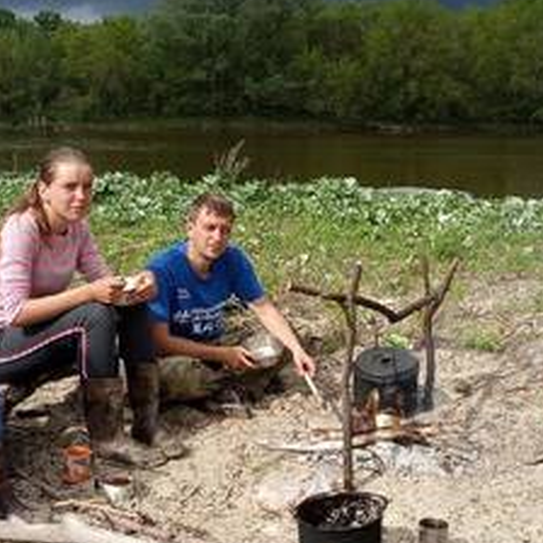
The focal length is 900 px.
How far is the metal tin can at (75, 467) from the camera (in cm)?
368.9
